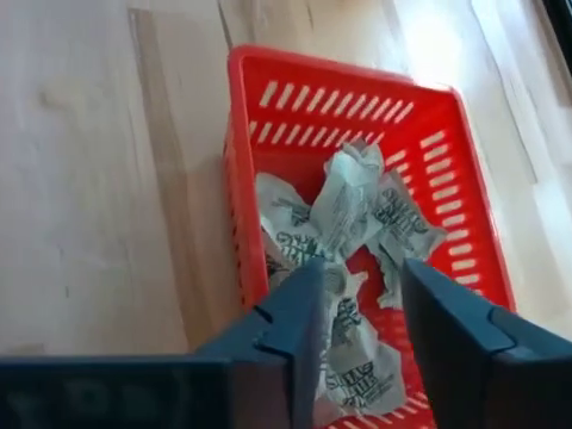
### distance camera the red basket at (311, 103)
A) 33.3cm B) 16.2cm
B) 16.2cm

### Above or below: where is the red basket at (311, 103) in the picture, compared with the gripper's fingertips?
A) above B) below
A) above

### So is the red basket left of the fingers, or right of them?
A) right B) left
B) left

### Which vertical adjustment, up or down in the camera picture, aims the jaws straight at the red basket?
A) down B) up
B) up

